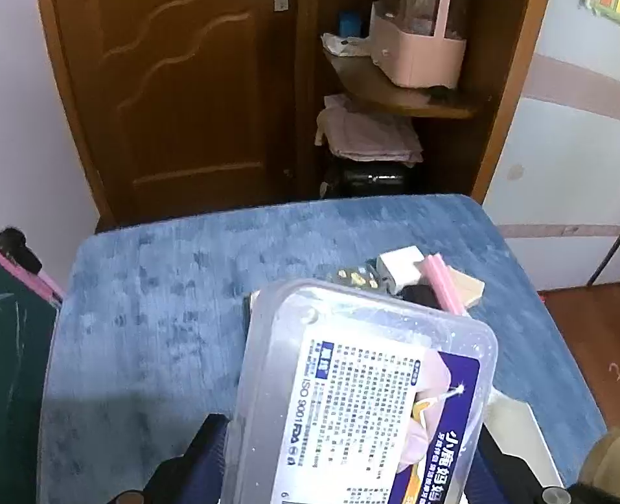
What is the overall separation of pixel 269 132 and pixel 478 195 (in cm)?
82.4

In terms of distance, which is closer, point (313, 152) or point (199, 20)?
point (199, 20)

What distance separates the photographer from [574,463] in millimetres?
323

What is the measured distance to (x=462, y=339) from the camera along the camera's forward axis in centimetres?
8.6

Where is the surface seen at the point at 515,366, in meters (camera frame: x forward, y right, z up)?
(0.417, 0.246, -0.131)

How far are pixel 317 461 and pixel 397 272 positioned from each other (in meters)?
0.423

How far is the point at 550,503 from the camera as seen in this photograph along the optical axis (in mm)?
60

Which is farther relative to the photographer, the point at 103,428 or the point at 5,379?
the point at 5,379

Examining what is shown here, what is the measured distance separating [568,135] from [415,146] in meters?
0.452

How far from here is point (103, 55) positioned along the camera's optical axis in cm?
111.0

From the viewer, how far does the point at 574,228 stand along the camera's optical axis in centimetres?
112.0

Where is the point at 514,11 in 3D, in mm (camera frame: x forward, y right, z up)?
(633, 398, 518)

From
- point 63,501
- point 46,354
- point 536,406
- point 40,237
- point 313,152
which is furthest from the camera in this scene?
point 313,152

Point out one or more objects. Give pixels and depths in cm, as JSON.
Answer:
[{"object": "rounded rectangular box", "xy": [357, 455], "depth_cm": 7.7}, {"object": "white tray", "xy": [519, 422], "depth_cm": 30.4}]

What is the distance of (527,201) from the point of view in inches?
39.95

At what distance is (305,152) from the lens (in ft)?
4.913

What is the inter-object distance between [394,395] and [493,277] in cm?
49.9

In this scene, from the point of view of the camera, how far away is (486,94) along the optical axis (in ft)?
2.636
